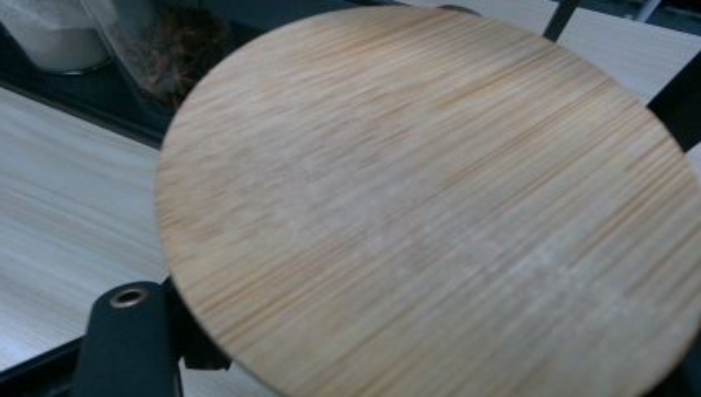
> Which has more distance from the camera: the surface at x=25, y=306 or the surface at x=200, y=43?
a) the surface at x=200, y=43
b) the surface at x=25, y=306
a
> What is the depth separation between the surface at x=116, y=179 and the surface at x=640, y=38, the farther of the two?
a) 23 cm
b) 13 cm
b
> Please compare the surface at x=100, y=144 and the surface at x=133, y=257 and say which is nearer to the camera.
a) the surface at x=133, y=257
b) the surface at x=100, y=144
a
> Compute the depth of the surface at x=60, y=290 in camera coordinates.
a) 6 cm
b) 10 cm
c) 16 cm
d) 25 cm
c
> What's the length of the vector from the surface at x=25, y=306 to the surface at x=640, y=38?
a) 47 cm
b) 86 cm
a
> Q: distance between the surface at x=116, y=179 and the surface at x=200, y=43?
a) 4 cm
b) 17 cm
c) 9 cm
c
